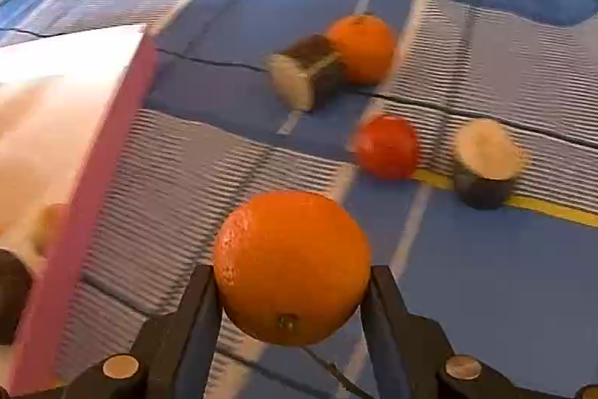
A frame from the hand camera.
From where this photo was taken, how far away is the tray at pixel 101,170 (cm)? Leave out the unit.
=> 21.9
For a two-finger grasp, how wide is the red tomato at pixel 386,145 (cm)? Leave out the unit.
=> 3.1
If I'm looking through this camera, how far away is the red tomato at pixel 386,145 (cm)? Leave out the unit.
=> 20.3
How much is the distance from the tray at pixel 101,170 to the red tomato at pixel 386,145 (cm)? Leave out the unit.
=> 13.7
